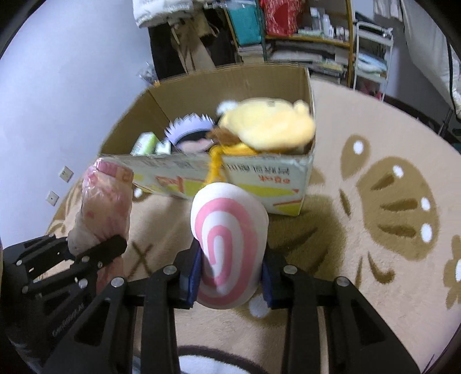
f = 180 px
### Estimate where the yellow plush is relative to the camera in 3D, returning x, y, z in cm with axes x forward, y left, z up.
(10.4, -2.4, 3.8)

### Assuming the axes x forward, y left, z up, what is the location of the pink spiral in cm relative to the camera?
(9.2, 0.1, -2.7)

